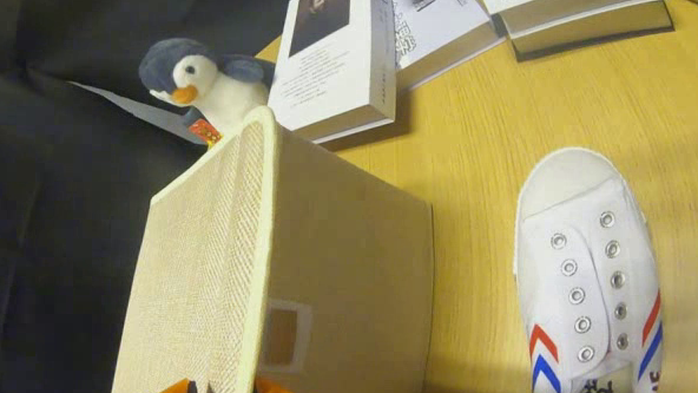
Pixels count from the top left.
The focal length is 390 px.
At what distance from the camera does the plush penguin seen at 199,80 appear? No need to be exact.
45 cm
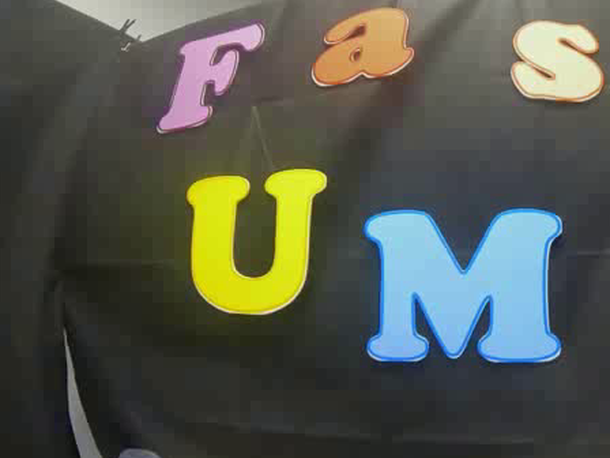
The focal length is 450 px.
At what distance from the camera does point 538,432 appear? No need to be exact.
65 cm
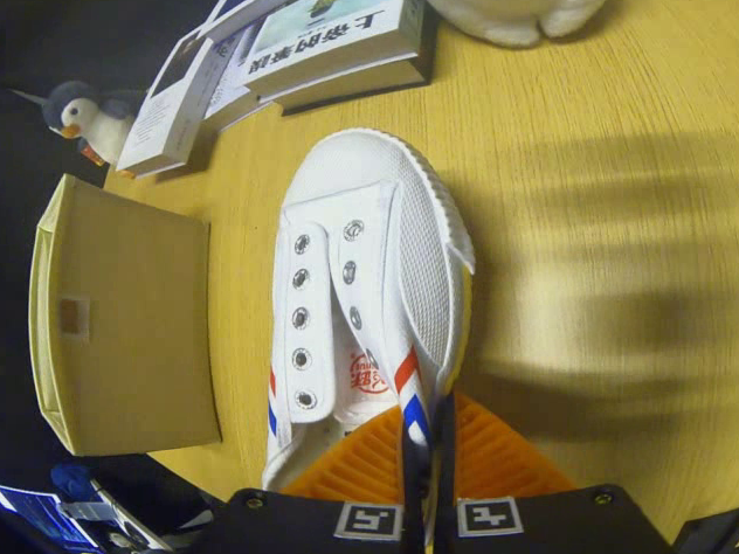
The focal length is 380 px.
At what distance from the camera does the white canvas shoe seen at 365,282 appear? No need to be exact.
13 cm
